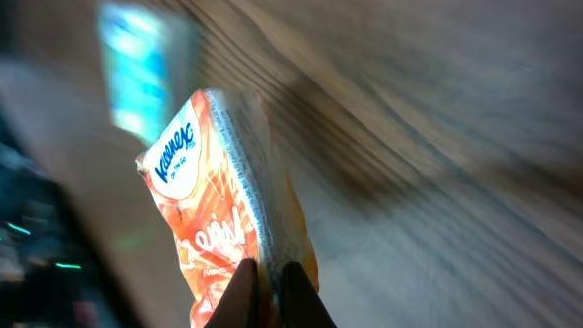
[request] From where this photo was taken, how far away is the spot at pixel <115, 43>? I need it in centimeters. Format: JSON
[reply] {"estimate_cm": 17}
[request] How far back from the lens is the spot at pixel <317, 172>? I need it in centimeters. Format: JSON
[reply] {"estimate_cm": 14}
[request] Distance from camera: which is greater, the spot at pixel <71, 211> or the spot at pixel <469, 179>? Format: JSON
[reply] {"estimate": "spot at pixel <71, 211>"}
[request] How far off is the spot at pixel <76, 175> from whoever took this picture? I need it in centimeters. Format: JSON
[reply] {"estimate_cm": 38}
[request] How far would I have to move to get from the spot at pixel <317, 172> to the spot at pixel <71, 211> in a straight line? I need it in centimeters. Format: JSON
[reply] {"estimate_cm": 44}
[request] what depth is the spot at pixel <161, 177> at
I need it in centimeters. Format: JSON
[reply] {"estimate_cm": 10}
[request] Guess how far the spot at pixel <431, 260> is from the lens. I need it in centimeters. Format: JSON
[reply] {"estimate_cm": 12}
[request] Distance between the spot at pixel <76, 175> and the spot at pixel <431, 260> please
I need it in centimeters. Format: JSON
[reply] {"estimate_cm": 41}
